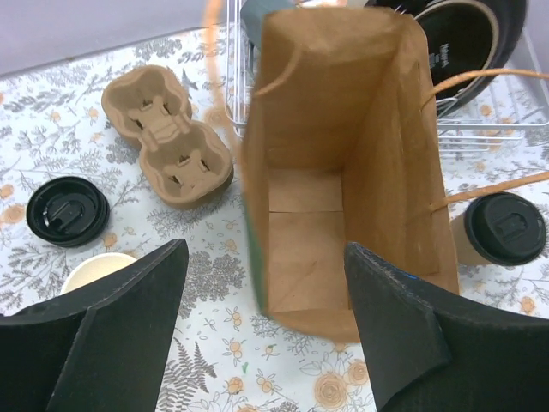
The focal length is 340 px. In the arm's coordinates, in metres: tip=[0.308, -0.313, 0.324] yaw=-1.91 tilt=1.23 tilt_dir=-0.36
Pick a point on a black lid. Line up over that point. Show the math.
Black lid: pixel (67, 210)
Spot straight below the gripper: (250, 304)
Gap right in the image ≈ -0.244 m
Gap up in the image ≈ 0.111 m
Image right, in the arm's axes = (cos(yaw), sin(yaw)) = (cos(-1.91), sin(-1.91)) = (-0.333, -0.943)
Image up, in the arm's axes = (-sin(yaw), cos(yaw)) = (0.943, -0.333)
Move = gap right · image right + gap up · image up = -0.244 · (-0.333, -0.943) + 0.111 · (0.943, -0.333) = (0.186, 0.193) m
Goal = tip + move = (0.308, -0.313) + (0.186, 0.193) = (0.494, -0.120) m
Length of the move = √(0.186² + 0.193²) = 0.268 m
Lined up to begin with (within 0.02 m)? 0.268 ≥ 0.02, so no
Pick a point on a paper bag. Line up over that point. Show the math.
Paper bag: pixel (341, 163)
Spot straight below the gripper: (250, 304)
Gap right in the image ≈ 0.116 m
Gap up in the image ≈ 0.179 m
Image right, in the arm's axes = (cos(yaw), sin(yaw)) = (cos(-1.91), sin(-1.91)) = (-0.333, -0.943)
Image up, in the arm's axes = (-sin(yaw), cos(yaw)) = (0.943, -0.333)
Move = gap right · image right + gap up · image up = 0.116 · (-0.333, -0.943) + 0.179 · (0.943, -0.333) = (0.130, -0.169) m
Goal = tip + move = (0.308, -0.313) + (0.130, -0.169) = (0.438, -0.482) m
Length of the move = √(0.130² + (-0.169)²) = 0.213 m
Lined up to begin with (within 0.02 m)? 0.213 ≥ 0.02, so no
